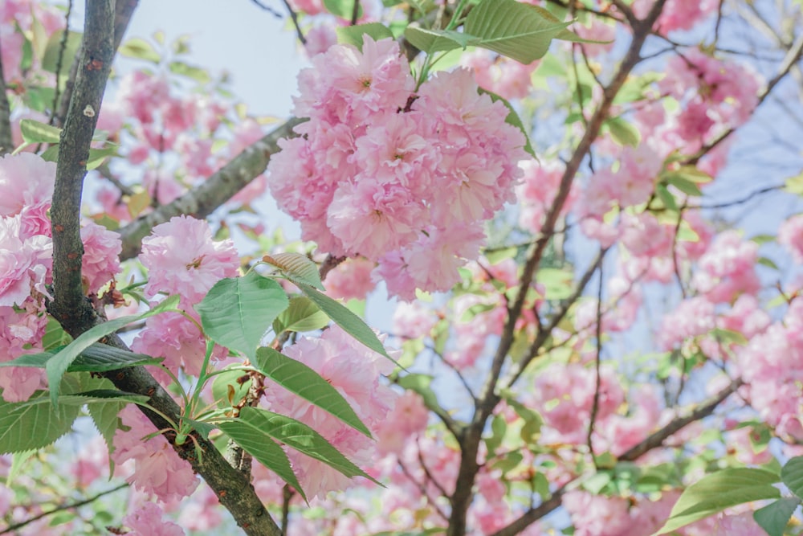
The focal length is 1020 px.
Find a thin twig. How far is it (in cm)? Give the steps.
Position in the image: (597, 364)
Edges: (595, 467), (603, 250)
Apparent size = sqrt((603 - 595)^2 + (467 - 250)^2) = 217 px
Real size ≈ 21.5 cm
Distance = focal length * real size / apparent size = 1020 * 21.5 / 217 = 101.1 cm
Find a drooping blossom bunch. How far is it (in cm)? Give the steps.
Position in the image: (394, 164)
Edges: (300, 79), (481, 241)
Apparent size = sqrt((481 - 300)^2 + (241 - 79)^2) = 243 px
Real size ≈ 14.1 cm
Distance = focal length * real size / apparent size = 1020 * 14.1 / 243 = 59.2 cm
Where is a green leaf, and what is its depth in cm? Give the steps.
Position in the image: (90, 339)
Edges: (48, 374), (177, 296)
Apparent size = sqrt((177 - 48)^2 + (374 - 296)^2) = 151 px
Real size ≈ 6.4 cm
Distance = focal length * real size / apparent size = 1020 * 6.4 / 151 = 43.2 cm
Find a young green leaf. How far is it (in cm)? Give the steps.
Position in the image: (300, 439)
Edges: (242, 409), (377, 483)
Apparent size = sqrt((377 - 242)^2 + (483 - 409)^2) = 154 px
Real size ≈ 7.5 cm
Distance = focal length * real size / apparent size = 1020 * 7.5 / 154 = 49.7 cm
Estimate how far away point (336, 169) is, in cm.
60.3
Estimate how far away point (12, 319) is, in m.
0.517
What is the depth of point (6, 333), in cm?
51.6
